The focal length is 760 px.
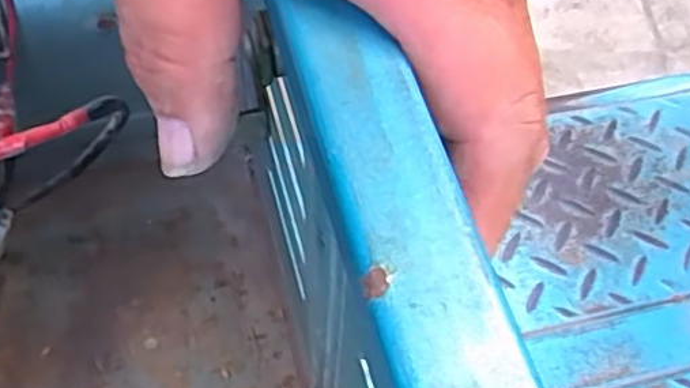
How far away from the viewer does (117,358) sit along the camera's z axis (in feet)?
1.558

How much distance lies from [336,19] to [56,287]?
1.366 ft

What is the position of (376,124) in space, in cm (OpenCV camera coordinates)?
(0.5, -1.2, 13.2)

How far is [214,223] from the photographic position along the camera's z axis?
1.766ft

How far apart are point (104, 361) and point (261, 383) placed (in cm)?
10.1

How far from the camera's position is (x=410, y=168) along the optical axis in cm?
12.7

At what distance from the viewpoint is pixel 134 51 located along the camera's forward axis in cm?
16.2

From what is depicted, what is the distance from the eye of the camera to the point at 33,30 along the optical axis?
45.2cm

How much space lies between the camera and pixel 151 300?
50.0cm

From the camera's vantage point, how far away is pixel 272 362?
47.7 cm

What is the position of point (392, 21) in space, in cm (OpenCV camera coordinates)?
(0.9, -3.1, 14.2)

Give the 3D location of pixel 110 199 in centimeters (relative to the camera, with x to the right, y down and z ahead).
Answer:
(-16.9, 0.5, 54.7)

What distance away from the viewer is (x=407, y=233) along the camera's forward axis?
11.9 cm

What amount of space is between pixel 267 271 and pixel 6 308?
0.564ft

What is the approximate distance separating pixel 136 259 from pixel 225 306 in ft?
0.239

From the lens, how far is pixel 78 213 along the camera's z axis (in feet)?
1.771
